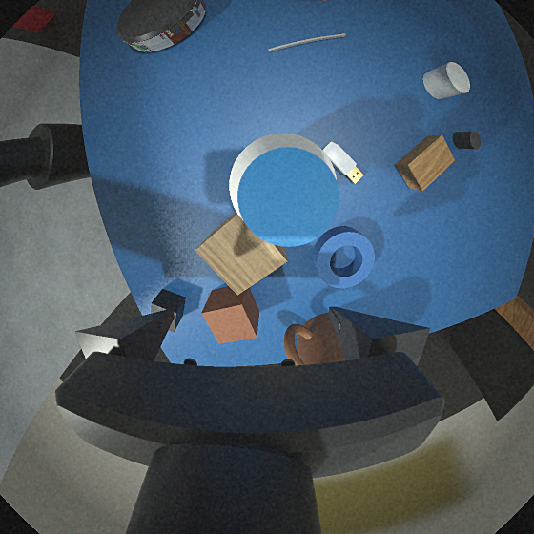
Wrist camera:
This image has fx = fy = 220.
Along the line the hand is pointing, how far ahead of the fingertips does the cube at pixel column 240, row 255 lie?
0.036 metres
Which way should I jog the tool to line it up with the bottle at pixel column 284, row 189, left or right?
right
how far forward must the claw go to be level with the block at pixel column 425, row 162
0.036 metres
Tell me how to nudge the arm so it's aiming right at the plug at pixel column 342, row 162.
right: 0.075 metres, up: 0.105 metres
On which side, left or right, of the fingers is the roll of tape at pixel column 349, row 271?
right
